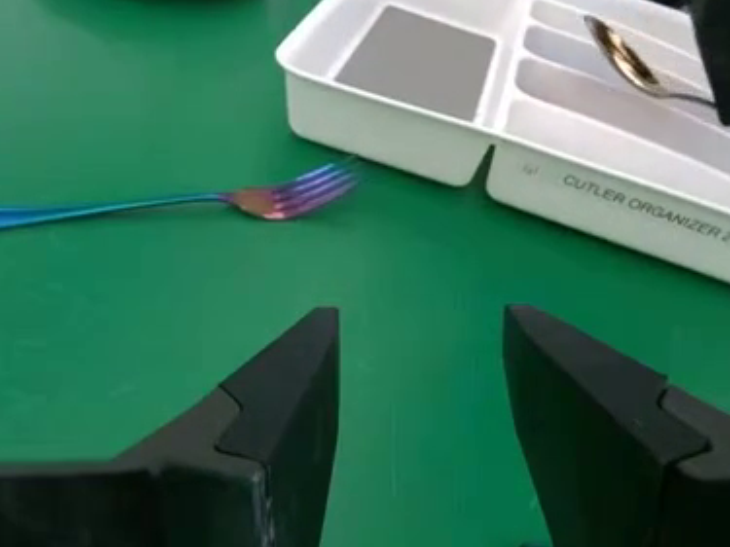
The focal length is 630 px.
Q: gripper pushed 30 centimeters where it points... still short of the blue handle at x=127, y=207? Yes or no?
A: no
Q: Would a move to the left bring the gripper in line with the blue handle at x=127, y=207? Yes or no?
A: yes
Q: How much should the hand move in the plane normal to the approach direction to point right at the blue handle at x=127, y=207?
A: 12.2 centimeters left / 3.5 centimeters down
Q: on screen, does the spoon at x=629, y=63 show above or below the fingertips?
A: above
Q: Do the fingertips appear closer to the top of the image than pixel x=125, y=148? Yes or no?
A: no
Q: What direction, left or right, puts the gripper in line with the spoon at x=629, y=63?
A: right
